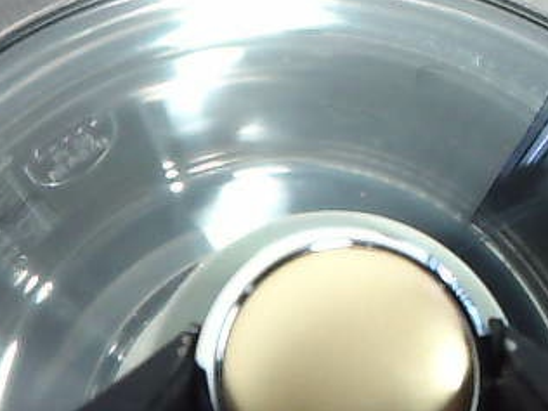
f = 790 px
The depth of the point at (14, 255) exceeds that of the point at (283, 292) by 7.3 cm.
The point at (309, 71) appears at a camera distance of 18.6 cm.
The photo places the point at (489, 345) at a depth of 12.1 cm.
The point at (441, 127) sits 19.1 cm from the camera.
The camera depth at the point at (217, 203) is 19.6 cm.
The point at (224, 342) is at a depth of 11.5 cm.
